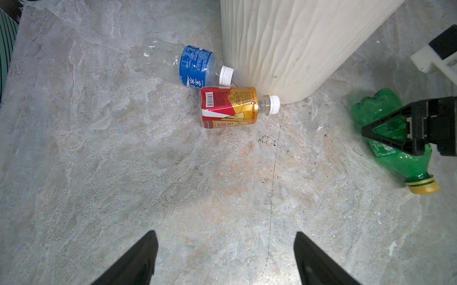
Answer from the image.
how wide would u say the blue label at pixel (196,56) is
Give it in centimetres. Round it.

5 cm

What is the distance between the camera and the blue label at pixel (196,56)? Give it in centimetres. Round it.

26 cm

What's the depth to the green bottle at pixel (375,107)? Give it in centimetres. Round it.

27 cm

